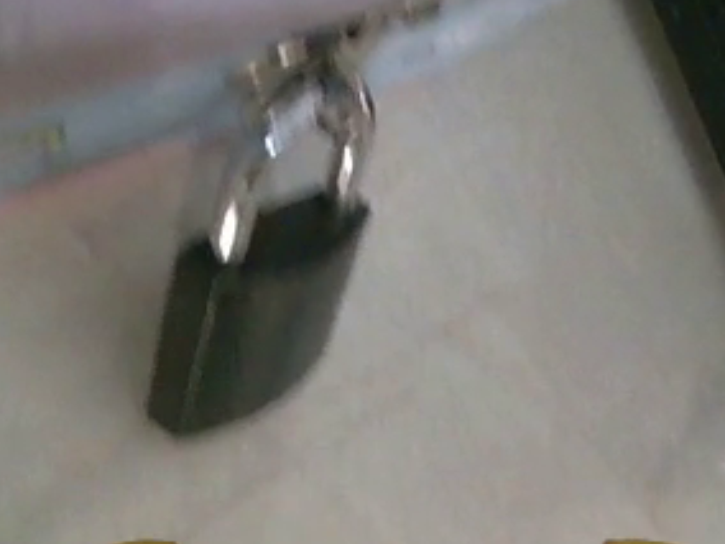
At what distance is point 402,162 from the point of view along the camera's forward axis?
191 mm

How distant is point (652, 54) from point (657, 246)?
0.060m

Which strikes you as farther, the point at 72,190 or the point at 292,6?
the point at 72,190

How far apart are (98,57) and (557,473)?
0.153 m

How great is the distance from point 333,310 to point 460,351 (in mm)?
48

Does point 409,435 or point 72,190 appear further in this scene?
point 409,435

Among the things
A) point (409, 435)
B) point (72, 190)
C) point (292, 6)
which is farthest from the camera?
point (409, 435)

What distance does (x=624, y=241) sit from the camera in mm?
239

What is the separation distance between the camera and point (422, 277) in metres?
0.186

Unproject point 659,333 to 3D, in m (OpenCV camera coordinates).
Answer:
(0.071, 0.014, 0.238)

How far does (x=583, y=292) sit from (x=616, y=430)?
0.030 metres

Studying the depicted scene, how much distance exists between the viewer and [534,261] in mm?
212

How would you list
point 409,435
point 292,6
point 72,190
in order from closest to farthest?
point 292,6 → point 72,190 → point 409,435

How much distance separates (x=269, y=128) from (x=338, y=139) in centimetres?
1.4

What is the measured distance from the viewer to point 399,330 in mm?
179

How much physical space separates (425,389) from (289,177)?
0.146ft

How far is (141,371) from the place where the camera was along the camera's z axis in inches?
5.57

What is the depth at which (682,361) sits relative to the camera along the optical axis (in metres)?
0.241

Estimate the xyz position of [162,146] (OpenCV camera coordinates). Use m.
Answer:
(-0.031, -0.019, 0.154)

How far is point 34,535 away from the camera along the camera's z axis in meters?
0.125

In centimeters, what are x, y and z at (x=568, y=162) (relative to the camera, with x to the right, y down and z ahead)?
(4.8, -2.6, 23.1)

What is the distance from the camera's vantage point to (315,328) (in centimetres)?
14.2
